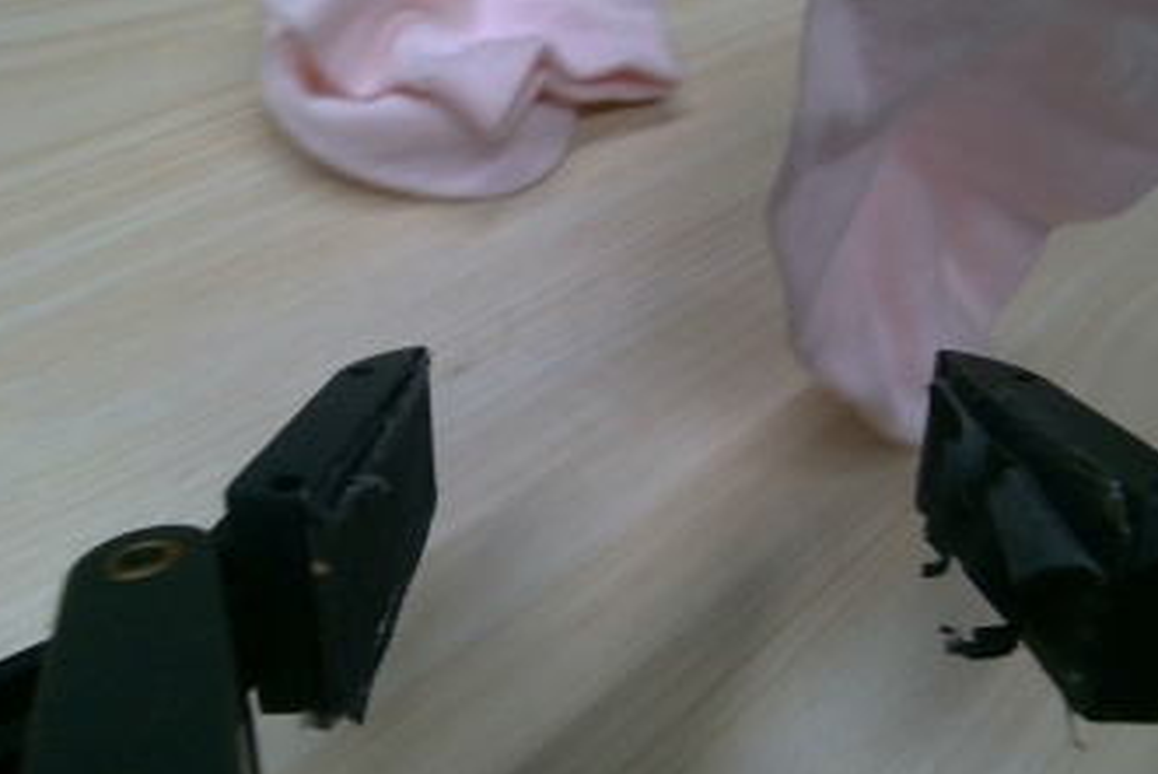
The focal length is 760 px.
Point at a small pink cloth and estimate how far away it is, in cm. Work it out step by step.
Location: (446, 40)
Edge pixels: (264, 70), (676, 70)
Size in pixels = 676 - 264 = 412 px
Real size ~ 8.8 cm
Distance from the camera = focal length * real size / size in pixels = 760 * 8.8 / 412 = 16.2 cm
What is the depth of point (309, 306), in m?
0.136
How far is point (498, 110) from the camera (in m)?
0.146
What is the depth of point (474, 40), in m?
0.157
